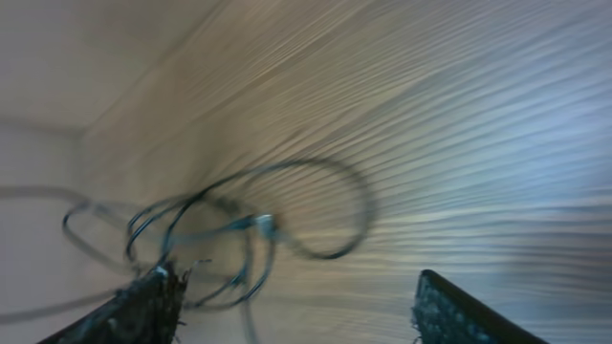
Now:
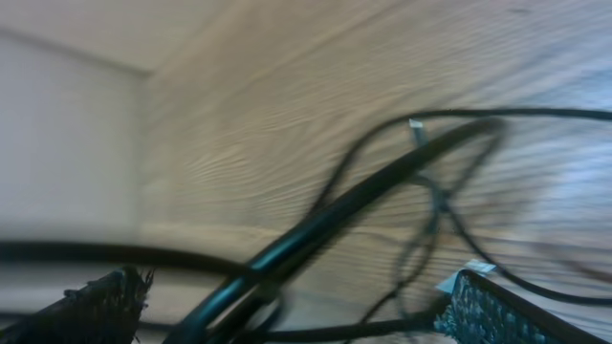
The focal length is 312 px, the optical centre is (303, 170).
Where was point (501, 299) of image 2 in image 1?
on the gripper
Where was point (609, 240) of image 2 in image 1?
[323, 233]
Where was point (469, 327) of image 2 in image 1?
on the gripper
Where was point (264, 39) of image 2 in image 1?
[169, 108]
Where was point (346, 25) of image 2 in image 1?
[214, 105]
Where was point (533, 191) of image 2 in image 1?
[297, 210]
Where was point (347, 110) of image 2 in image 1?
[217, 162]
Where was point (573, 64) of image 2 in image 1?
[307, 140]
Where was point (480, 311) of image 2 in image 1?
on the gripper
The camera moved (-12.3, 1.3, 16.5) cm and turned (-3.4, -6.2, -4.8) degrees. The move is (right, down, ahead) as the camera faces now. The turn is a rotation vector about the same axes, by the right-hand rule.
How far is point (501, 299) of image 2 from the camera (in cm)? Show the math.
Match in image 1: it moves with the camera, so can't triangulate
Depth ≈ 7.3 cm
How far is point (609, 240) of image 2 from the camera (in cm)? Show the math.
Match in image 1: (323, 233)
Lens distortion: small
Corrected for the turn = (323, 233) rotated by (3.4, 6.2, 4.8) degrees = (352, 217)
Disparity in x = 352 - 609 = -257 px
Pixels from centre = 352 - 303 = 49 px
Depth = (focal length * move right - pixels from centre * move ahead) / disparity = (312 * (-12.3) - 49 * 16.5) / (-257) = (-3837.6 - 808.5) / (-257) = -4646.1 / (-257) = 18.1 cm
